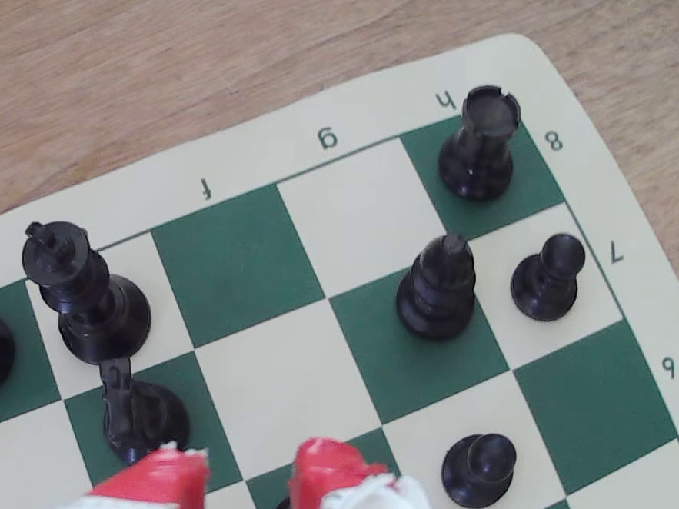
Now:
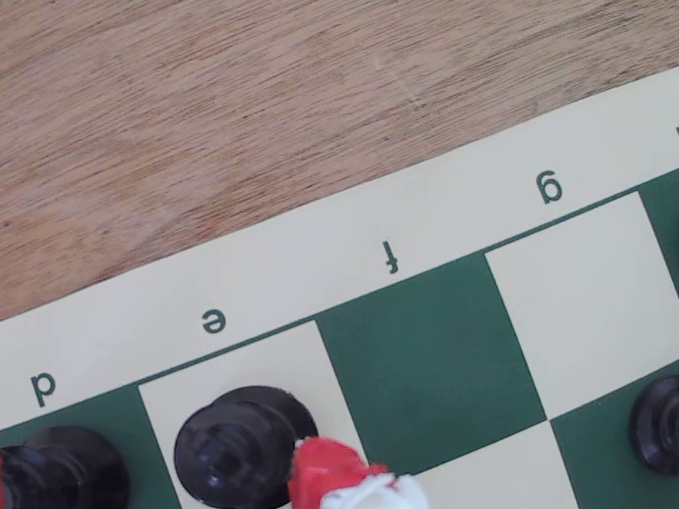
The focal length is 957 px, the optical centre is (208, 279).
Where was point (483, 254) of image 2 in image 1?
[275, 185]
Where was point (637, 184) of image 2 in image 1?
[399, 133]
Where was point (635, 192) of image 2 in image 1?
[397, 138]
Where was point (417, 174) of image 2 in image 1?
[229, 135]
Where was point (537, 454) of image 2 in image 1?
[319, 324]
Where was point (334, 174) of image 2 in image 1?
[170, 139]
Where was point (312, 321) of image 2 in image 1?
[148, 233]
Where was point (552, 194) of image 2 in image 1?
[329, 143]
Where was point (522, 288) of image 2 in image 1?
[306, 208]
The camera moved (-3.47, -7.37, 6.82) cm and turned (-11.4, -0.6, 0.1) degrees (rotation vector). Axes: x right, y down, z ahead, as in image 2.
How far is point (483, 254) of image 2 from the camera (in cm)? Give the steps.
Same point in image 1: (275, 185)
Lens distortion: too large to triangulate
Depth by eye ≈ 18.8 cm
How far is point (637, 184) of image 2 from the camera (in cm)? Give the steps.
Same point in image 1: (399, 133)
Lens distortion: too large to triangulate
Depth by eye ≈ 18.6 cm
